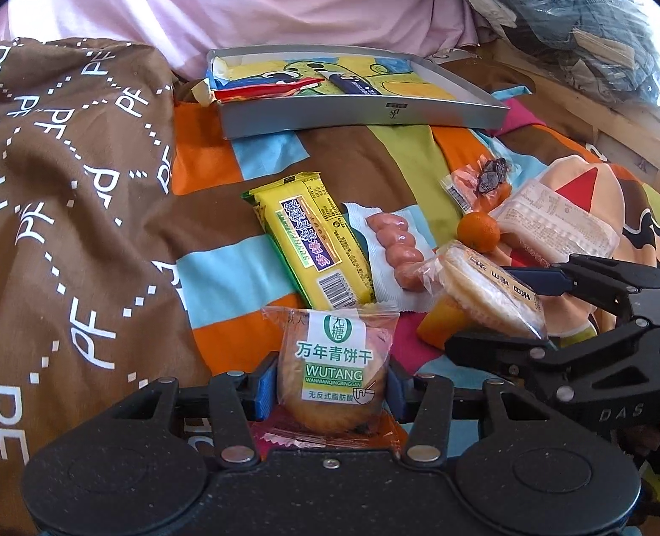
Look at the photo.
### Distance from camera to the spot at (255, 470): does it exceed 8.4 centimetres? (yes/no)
No.

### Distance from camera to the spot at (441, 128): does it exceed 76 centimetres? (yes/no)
No.

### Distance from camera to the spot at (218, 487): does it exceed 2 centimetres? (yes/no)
Yes.

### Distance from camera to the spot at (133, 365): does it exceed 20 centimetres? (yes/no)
No.

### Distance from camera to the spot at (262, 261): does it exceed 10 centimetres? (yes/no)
Yes.

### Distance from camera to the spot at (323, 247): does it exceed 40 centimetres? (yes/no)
No.

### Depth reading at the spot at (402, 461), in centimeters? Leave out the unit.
5.5

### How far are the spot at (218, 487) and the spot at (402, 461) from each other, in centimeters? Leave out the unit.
3.7

